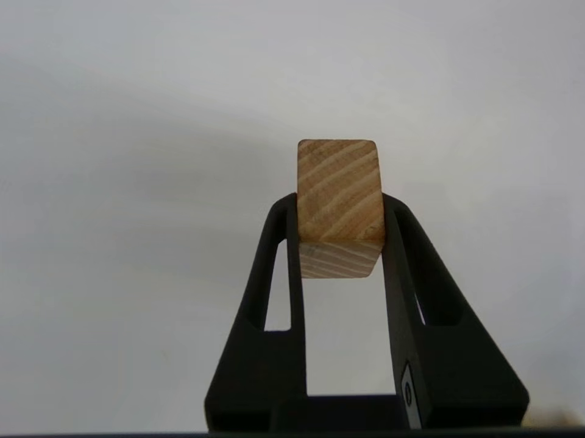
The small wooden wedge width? 1 in.
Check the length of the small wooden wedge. 2 in.
